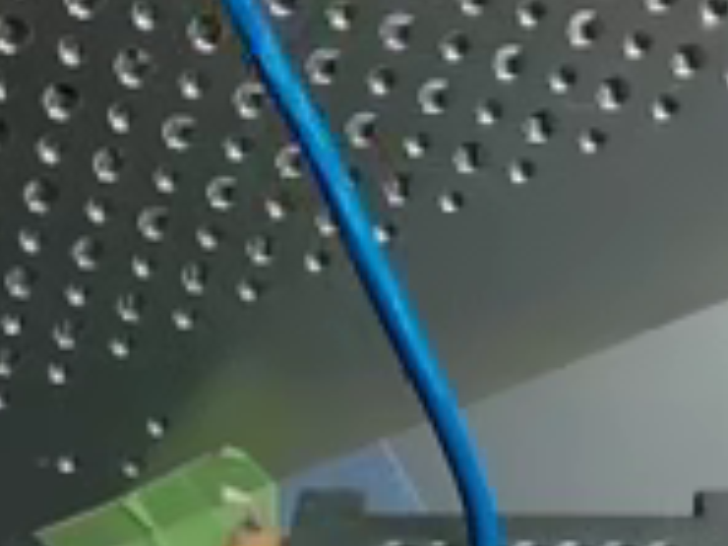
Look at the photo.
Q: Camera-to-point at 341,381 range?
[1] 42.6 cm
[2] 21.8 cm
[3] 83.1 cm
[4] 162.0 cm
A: [1]
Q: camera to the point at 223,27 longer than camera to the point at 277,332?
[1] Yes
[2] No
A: [2]
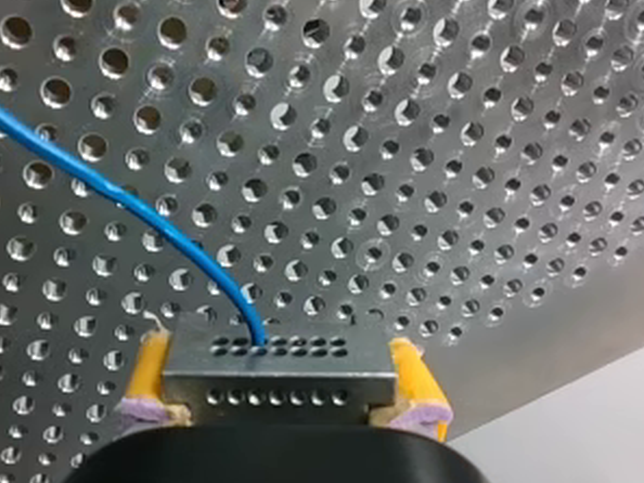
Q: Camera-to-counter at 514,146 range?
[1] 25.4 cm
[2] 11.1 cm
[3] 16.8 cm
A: [1]
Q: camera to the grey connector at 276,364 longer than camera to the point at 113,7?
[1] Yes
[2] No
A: [2]
